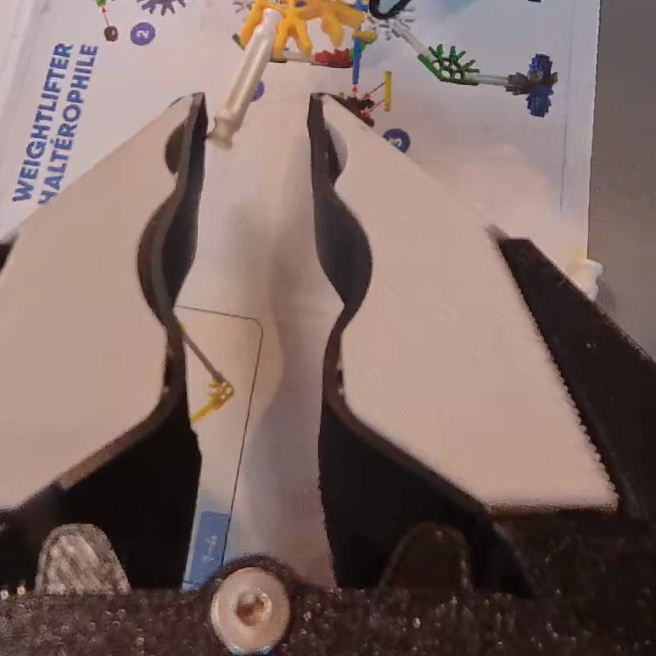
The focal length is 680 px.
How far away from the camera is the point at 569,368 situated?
3.26 inches

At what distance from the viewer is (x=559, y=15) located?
162 mm

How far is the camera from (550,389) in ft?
0.26

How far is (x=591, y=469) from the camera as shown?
74 mm

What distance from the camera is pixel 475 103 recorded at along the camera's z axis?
16.1 centimetres

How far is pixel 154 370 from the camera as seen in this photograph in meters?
0.08

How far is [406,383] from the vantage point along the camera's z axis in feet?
0.26

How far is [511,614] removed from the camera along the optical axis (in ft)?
0.20
